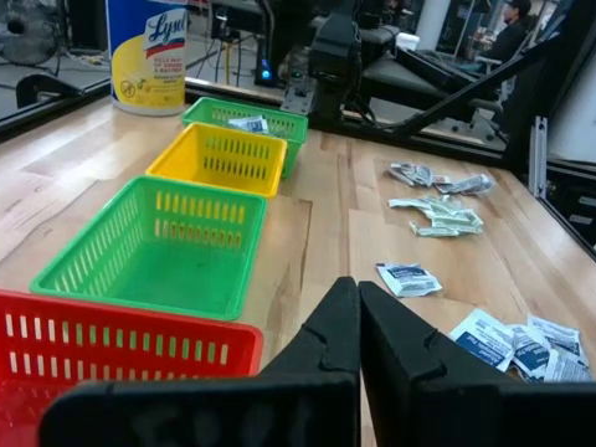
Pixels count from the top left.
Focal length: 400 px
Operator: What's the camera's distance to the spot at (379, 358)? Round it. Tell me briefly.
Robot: 8cm, roughly.
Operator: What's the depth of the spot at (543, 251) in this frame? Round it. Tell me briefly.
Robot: 51cm.
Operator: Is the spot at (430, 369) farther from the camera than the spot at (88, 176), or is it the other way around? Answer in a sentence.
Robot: The spot at (88, 176) is farther.
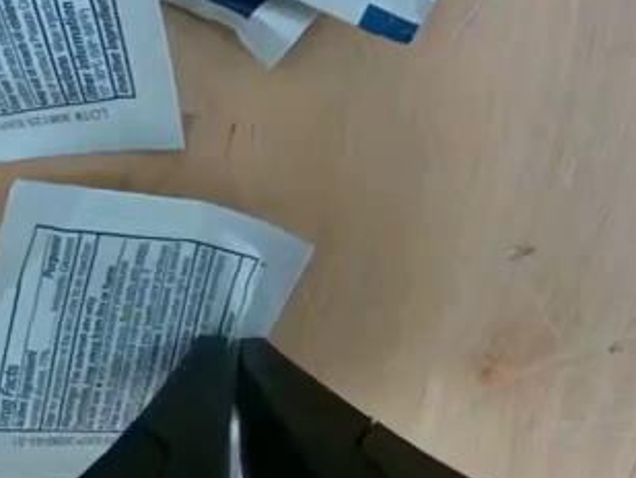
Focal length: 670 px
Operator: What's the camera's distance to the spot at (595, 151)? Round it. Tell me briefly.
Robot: 10cm, roughly.
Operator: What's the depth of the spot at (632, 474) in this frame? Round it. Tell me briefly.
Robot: 12cm.
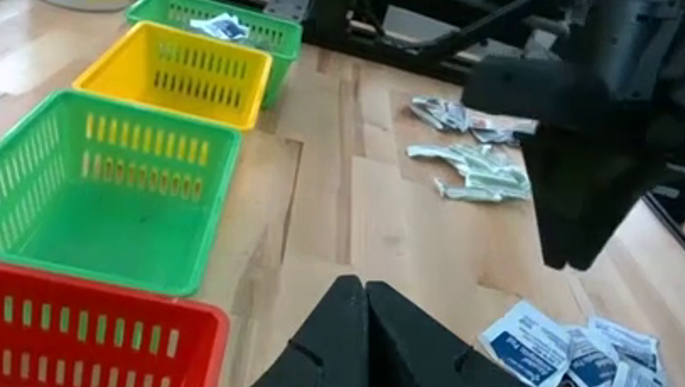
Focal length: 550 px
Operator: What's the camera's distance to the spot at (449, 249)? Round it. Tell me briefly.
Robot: 44cm, roughly.
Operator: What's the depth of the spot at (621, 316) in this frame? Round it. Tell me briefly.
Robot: 43cm.
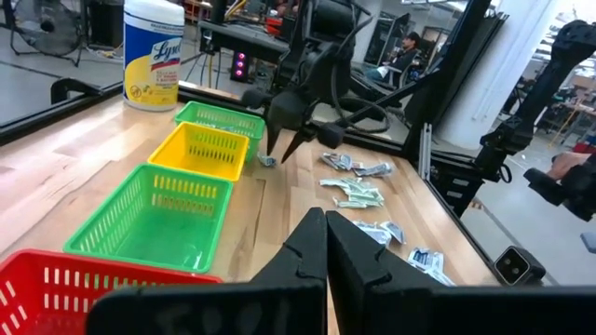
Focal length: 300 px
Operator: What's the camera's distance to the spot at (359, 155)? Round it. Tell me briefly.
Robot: 74cm, roughly.
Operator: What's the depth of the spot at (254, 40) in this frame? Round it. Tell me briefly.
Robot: 106cm.
